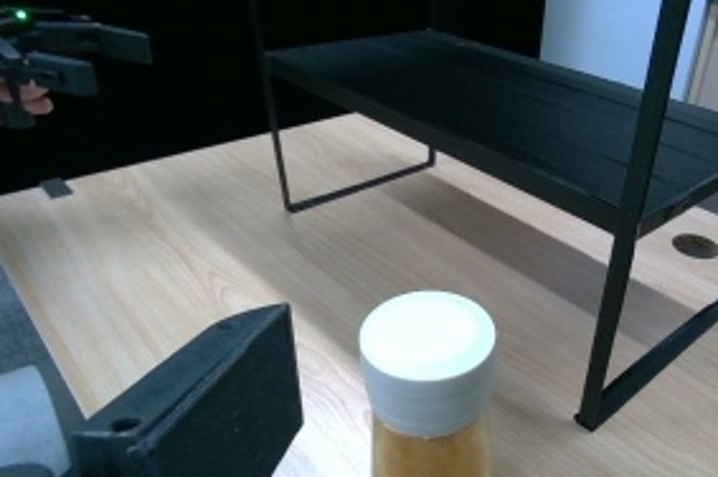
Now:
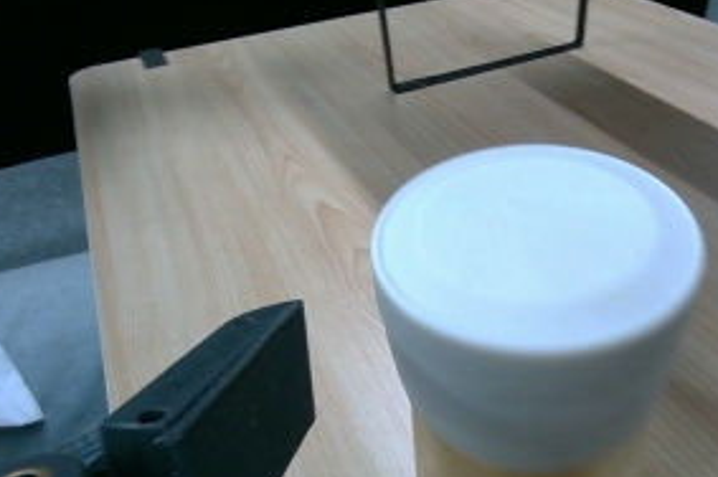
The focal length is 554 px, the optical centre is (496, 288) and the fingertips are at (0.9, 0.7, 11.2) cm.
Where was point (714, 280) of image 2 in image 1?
[538, 337]
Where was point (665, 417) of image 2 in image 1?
[514, 426]
